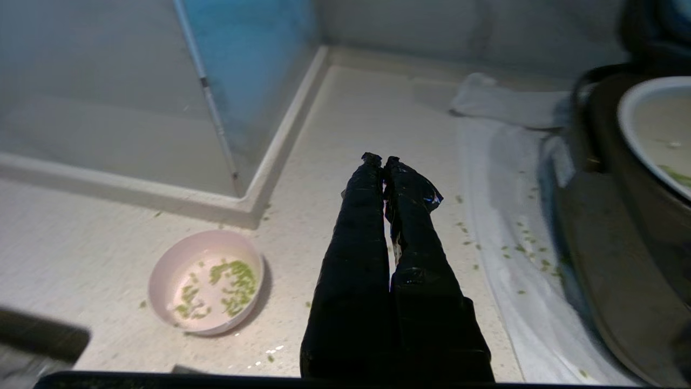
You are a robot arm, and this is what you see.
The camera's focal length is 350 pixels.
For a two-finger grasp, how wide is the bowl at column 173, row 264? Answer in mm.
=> Probably around 121 millimetres.
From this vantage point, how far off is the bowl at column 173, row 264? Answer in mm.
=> Roughly 399 millimetres.
